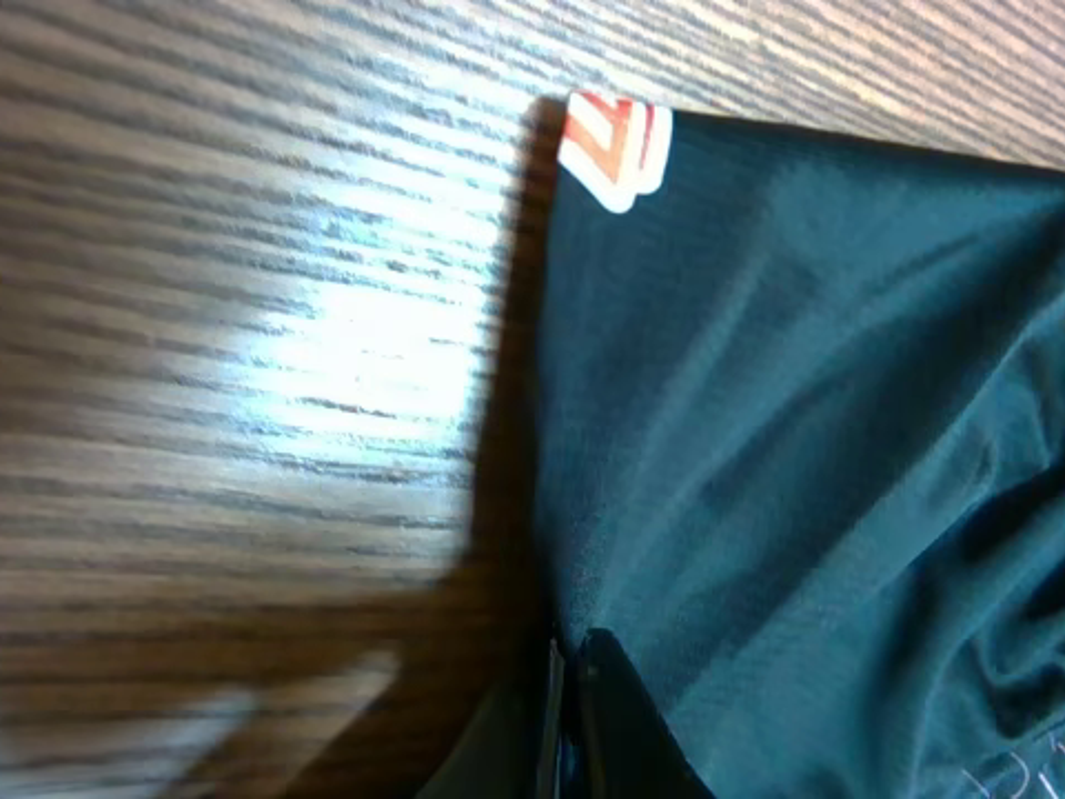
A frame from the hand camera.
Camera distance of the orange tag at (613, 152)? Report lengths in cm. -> 10.1 centimeters
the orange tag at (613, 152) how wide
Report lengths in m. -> 0.015 meters
